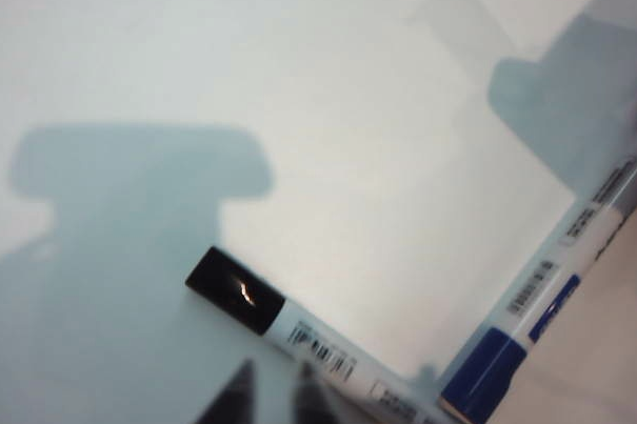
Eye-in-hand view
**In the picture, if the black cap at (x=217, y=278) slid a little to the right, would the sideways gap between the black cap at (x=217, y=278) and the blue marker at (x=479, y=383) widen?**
No

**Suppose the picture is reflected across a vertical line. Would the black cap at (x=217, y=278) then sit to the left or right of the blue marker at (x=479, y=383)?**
Right

